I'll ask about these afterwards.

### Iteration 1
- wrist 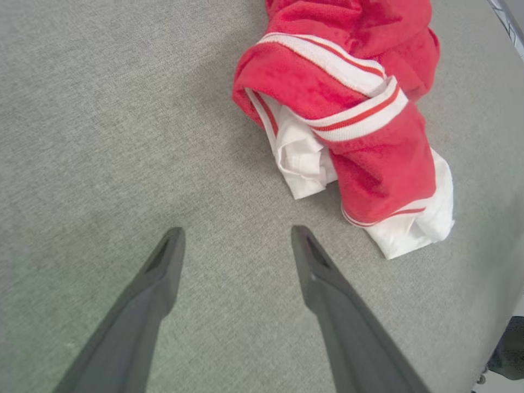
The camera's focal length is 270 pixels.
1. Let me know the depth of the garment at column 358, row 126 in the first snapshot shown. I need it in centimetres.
about 14.8 centimeters

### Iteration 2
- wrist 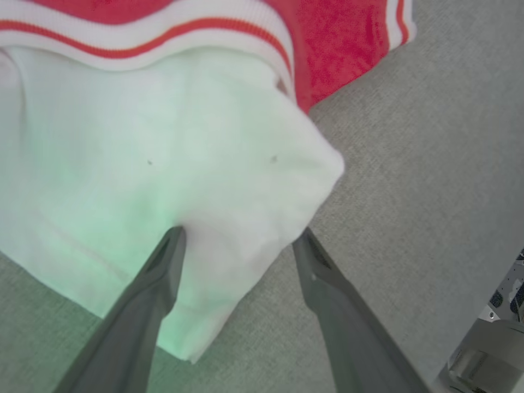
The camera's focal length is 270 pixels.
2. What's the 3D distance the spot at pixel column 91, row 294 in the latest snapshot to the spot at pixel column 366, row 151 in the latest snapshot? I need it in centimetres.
about 13.7 centimeters

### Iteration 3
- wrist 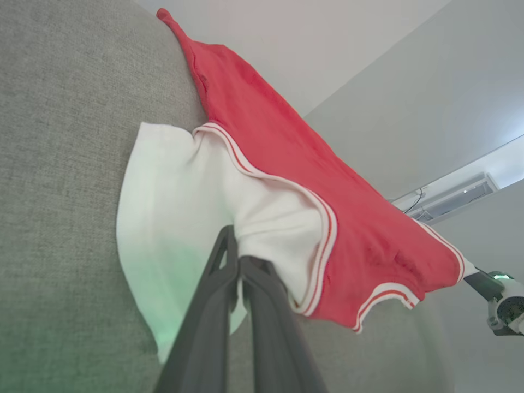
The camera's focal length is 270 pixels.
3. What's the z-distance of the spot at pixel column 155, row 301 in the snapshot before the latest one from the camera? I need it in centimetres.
about 7.0 centimeters
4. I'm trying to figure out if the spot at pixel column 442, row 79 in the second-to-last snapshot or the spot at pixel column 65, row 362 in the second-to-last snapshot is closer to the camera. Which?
the spot at pixel column 65, row 362 in the second-to-last snapshot
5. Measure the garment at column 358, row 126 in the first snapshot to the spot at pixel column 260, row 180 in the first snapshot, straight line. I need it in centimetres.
about 7.0 centimeters
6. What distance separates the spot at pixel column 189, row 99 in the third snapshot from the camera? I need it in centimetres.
about 21.4 centimeters
